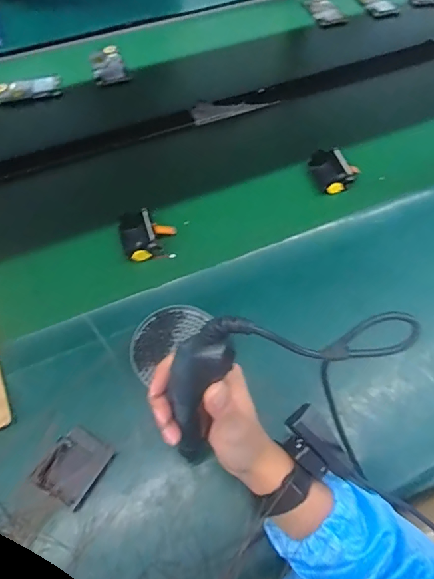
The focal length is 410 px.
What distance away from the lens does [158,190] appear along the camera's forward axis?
0.719 m

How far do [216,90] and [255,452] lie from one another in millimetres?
802

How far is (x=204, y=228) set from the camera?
0.622 metres

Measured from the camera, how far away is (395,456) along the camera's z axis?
470 millimetres

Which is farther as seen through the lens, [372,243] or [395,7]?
[395,7]

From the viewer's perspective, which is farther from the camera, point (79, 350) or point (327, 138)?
point (327, 138)

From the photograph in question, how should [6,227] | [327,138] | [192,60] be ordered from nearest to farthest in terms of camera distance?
1. [6,227]
2. [327,138]
3. [192,60]

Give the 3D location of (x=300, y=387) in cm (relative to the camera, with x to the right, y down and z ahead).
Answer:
(9.5, 11.2, 47.2)

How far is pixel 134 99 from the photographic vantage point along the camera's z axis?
83.8 cm

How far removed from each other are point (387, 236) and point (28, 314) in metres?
0.512

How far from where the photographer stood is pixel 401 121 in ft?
2.562

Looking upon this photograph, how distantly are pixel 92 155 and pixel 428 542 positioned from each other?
2.283 ft

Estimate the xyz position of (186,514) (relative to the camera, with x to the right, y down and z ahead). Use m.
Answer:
(-0.033, 0.240, 0.440)

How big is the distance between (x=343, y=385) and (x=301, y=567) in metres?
0.202

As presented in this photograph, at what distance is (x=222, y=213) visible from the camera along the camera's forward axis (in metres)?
0.626

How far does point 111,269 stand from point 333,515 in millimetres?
413

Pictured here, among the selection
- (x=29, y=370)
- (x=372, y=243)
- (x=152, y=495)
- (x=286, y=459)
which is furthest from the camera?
(x=372, y=243)

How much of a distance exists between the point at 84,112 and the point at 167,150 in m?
0.198

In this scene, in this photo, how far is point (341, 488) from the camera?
1.345 feet

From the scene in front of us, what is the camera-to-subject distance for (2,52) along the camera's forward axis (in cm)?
86.3

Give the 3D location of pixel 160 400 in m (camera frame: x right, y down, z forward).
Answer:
(-0.047, 0.093, 0.347)

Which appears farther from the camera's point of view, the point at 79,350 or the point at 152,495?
the point at 79,350

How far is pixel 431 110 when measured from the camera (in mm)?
786
